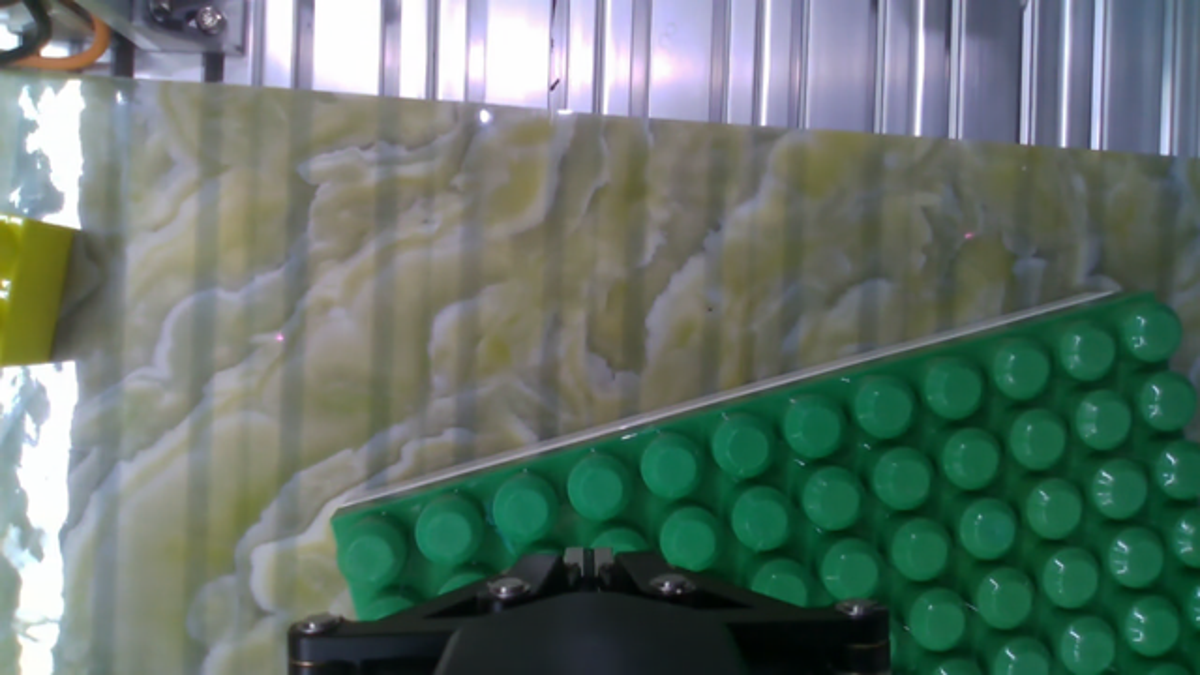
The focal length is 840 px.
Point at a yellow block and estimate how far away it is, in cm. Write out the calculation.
Location: (34, 242)
Edges: (37, 222), (37, 362)
Apparent span = 362 - 222 = 140 px
Physical span ≈ 6.3 cm
Distance = focal length × physical span / apparent span = 840 × 6.3 / 140 = 37.8 cm
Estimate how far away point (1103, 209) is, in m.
0.440
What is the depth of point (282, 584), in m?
0.396
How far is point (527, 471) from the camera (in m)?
0.357
